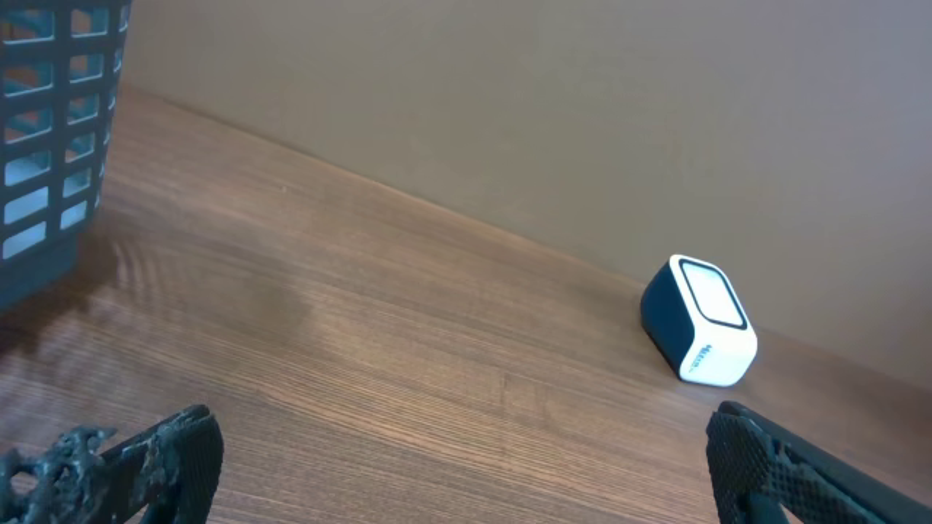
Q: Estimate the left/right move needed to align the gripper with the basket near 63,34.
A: Left by 0.182 m.
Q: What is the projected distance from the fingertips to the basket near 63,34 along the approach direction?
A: Approx. 0.164 m.
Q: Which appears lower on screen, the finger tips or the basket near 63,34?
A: The finger tips.
